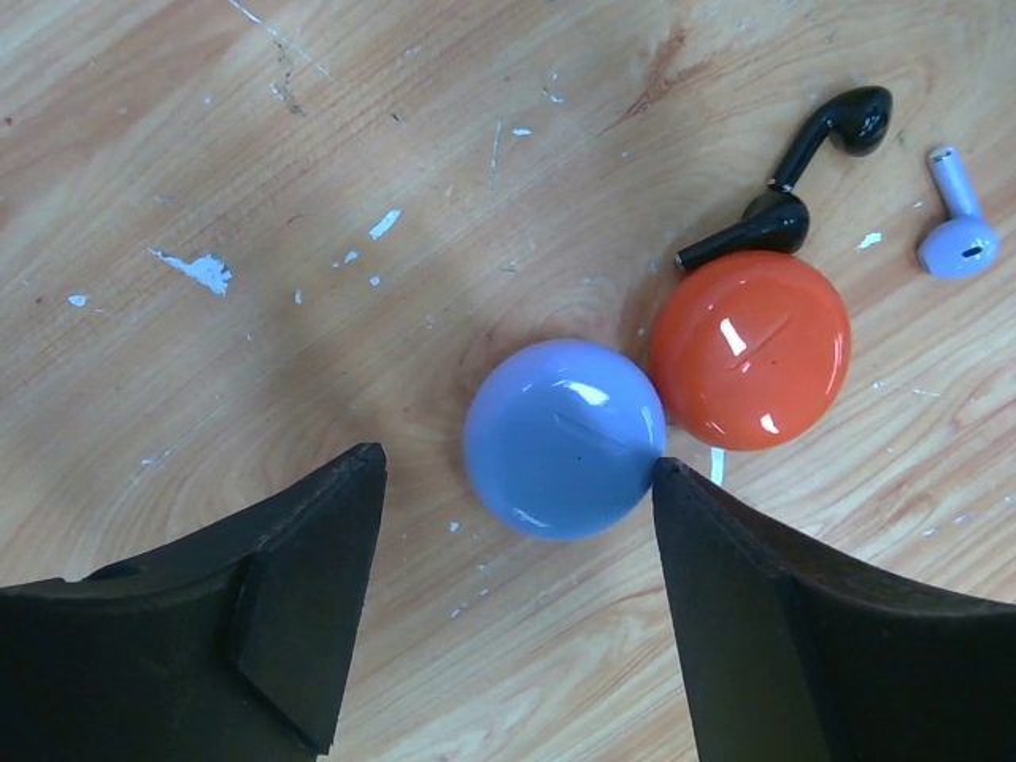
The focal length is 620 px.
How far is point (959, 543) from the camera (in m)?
0.191
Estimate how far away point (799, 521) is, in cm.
18.0
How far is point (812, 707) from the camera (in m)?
0.066
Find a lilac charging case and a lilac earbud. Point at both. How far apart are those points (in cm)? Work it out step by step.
Lilac charging case: pixel (565, 424), depth ≈ 14.2 cm
Lilac earbud: pixel (961, 246), depth ≈ 15.6 cm
Offset across the image ≈ 11.1 cm
Depth offset = 15.6 - 14.2 = 1.4 cm
Total distance = √(offset across the image² + depth offset²) = √(11.1² + 1.4²) = 11.2 cm
